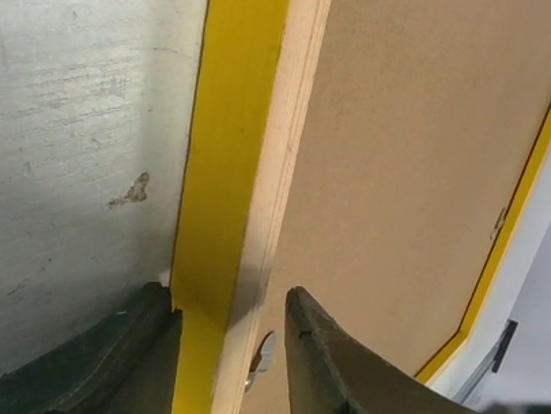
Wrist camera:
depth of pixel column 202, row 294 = 6 inches
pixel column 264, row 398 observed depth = 8 inches
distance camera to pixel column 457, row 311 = 17 inches
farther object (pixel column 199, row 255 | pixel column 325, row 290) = pixel column 325, row 290
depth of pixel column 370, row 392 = 3 inches
